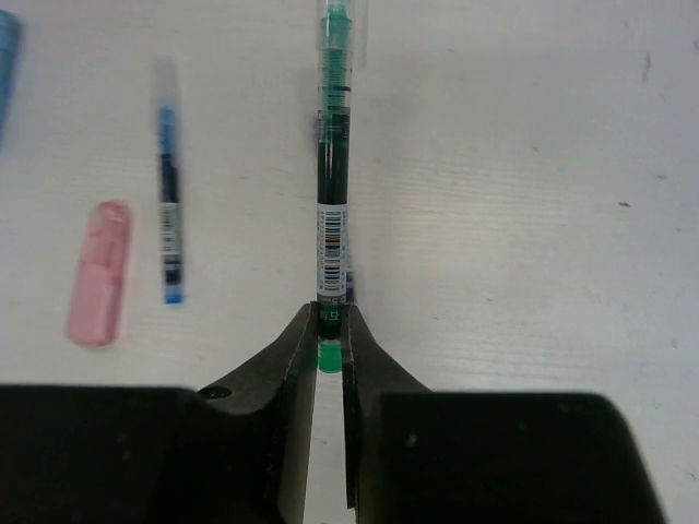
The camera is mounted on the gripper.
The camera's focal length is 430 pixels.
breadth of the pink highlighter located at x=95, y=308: 1.0 in
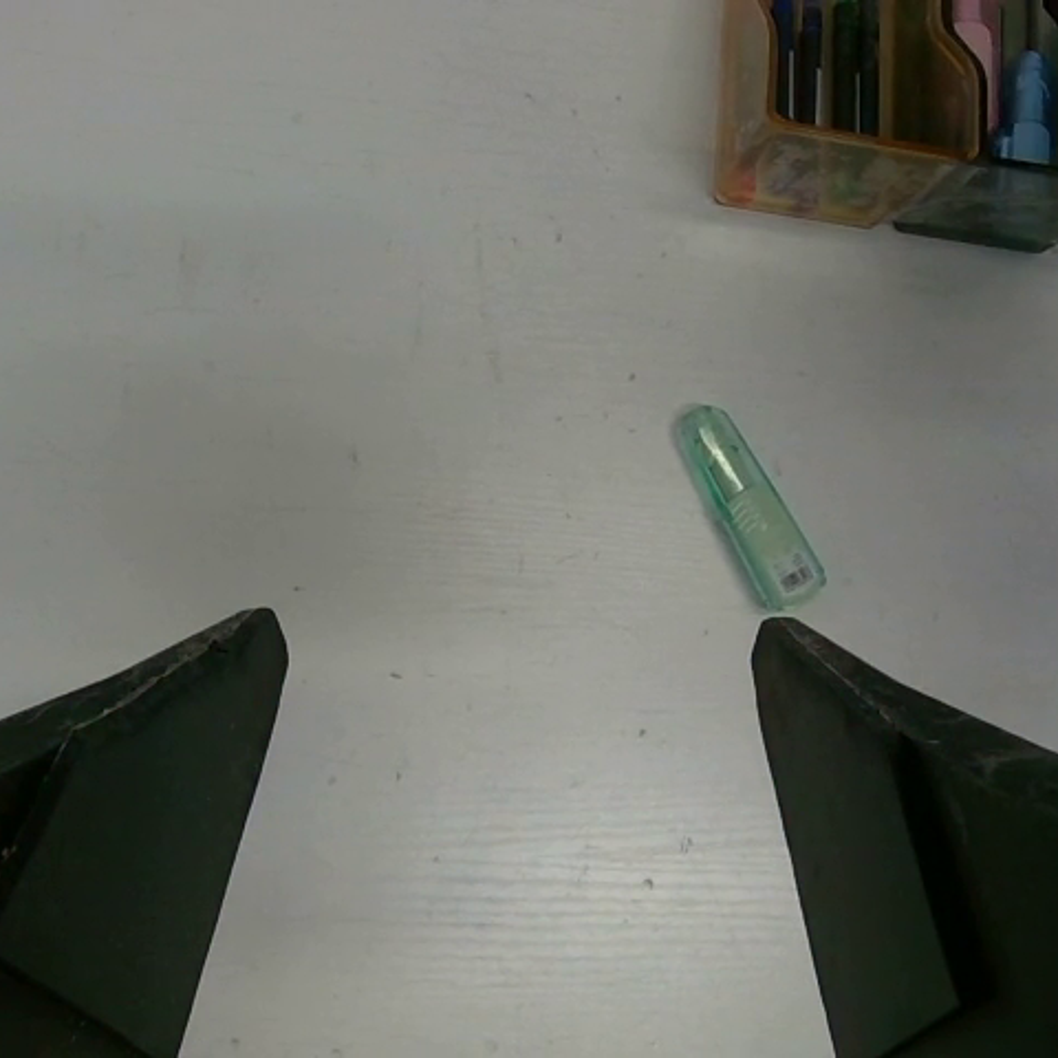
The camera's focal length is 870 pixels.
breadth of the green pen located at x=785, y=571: 1.0 in
